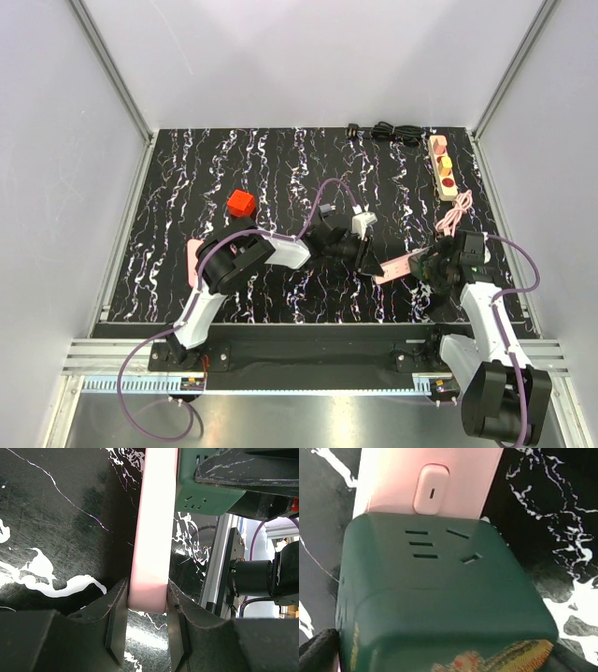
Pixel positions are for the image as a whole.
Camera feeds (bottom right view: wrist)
Which has the larger depth value, the plug at pixel (439, 635) or the switch at pixel (432, 490)? Farther: the switch
Report the longest visible dimension of the switch at pixel (432, 490). Around 0.6 inches, longest side.
